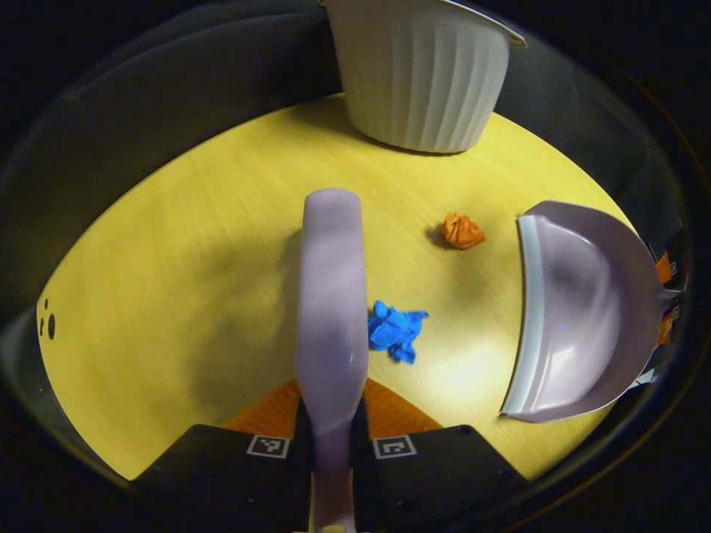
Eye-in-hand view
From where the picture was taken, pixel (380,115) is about 0.205m away.
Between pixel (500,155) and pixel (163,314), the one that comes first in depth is pixel (163,314).
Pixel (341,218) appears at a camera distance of 0.131m.
